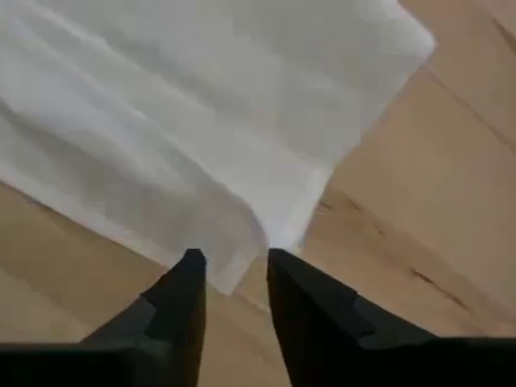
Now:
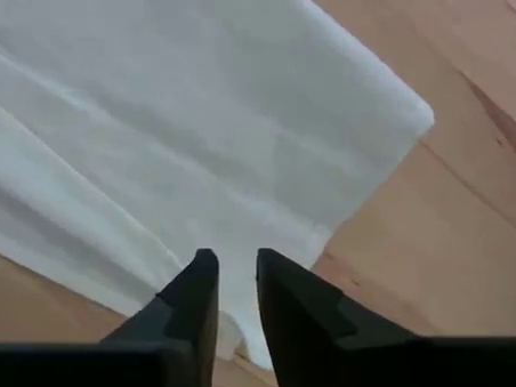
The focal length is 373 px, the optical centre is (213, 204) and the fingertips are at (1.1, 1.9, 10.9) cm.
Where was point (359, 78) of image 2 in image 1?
[364, 11]
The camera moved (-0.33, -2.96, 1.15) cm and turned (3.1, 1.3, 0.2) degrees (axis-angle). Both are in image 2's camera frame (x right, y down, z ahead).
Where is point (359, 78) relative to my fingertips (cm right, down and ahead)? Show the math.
Same point in image 1: (364, 11)
Lens distortion: small
Corrected for the turn = (364, 11) rotated by (-3.1, -1.3, -0.2) degrees = (350, 37)
Parallax in y = 37 - 78 = -41 px
Pixels from centre = 37 - 204 = -167 px
Depth = (focal length × move down - pixels from centre × move ahead) / parallax = (373 × (-2.96) - (-167) × 1.15) / (-41) = (-1104.08 - (-192.05)) / (-41) = -912.03 / (-41) = 22.2 cm
Right of the camera = (x - centre x) × depth / focal length = (359 - 213) × 22.2 / 373 = 8.7 cm
Down from the camera = (y - centre y) × depth / focal length = (78 - 204) × 22.2 / 373 = -7.5 cm
From the fingertips = (right, down, depth) - fingertips = (8.7, -7.5, 22.2) - (1.1, 1.9, 10.9) = (7.6, -9.4, 11.3) cm
Between the fingers? no
